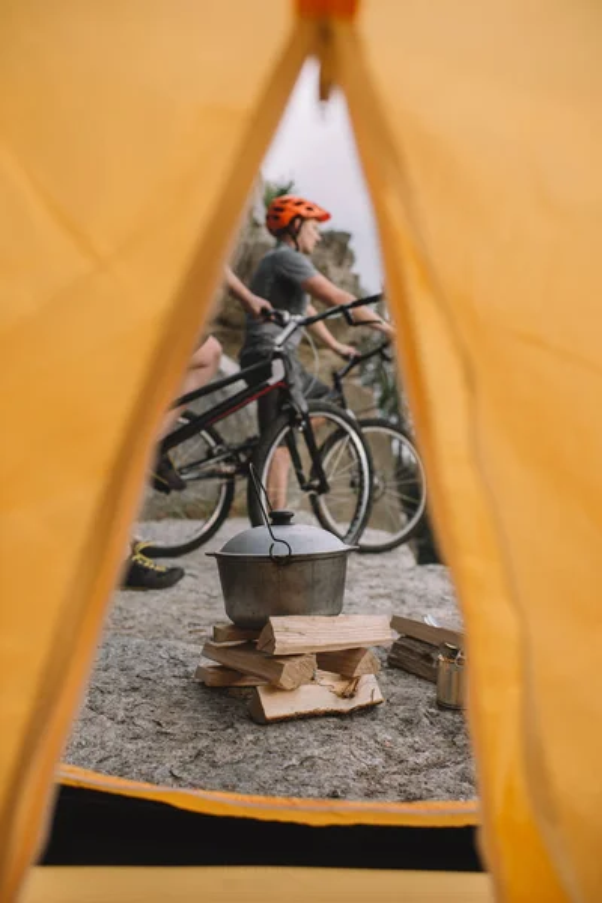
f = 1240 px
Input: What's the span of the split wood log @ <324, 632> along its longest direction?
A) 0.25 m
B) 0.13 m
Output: A)
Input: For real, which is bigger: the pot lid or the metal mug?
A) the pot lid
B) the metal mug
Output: A)
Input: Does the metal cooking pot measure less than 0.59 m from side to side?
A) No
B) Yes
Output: B)
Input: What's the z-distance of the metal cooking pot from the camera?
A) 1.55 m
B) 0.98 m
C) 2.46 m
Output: C)
